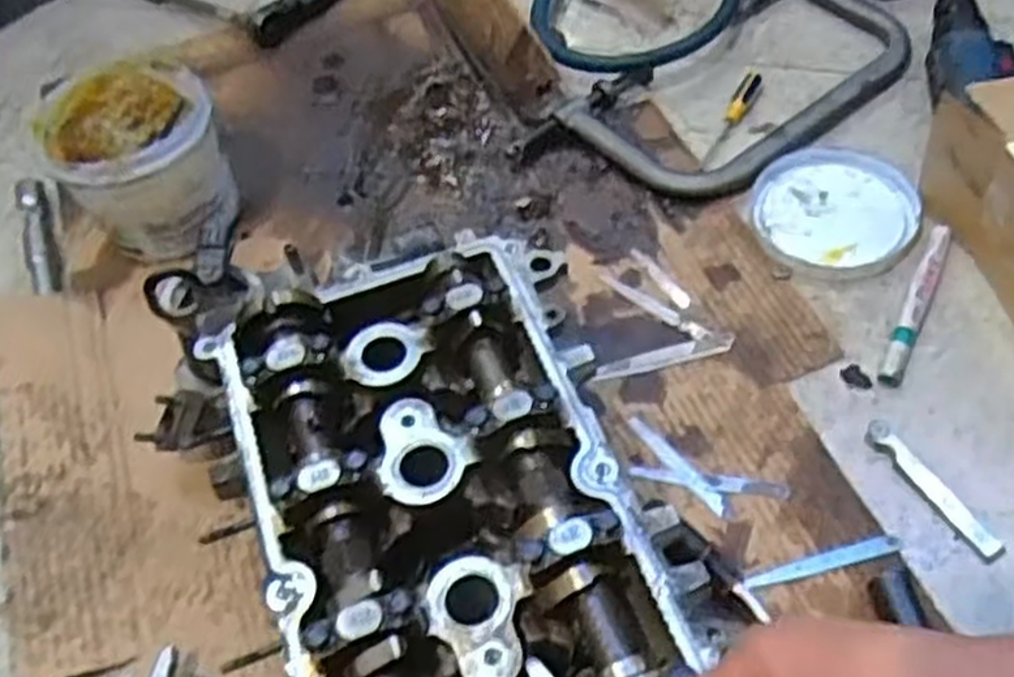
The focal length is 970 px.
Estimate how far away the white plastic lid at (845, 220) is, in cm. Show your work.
Edge pixels: (747, 212), (921, 212)
True size across the view ≈ 13.0 cm
Apparent size = 921 − 747 = 174 px
Depth = focal length × true size / apparent size = 970 × 13.0 / 174 = 72.5 cm
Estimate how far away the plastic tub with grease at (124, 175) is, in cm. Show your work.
Edge pixels: (106, 64), (180, 264)
True size across the view ≈ 16.1 cm
Apparent size = √((180 − 106)² + (264 − 64)²) = 213 px
Depth = focal length × true size / apparent size = 970 × 16.1 / 213 = 73.3 cm
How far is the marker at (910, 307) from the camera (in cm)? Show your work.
Edge pixels: (946, 225), (886, 387)
True size across the view ≈ 11.8 cm
Apparent size = √((946 − 886)² + (387 − 225)²) = 173 px
Depth = focal length × true size / apparent size = 970 × 11.8 / 173 = 66.2 cm
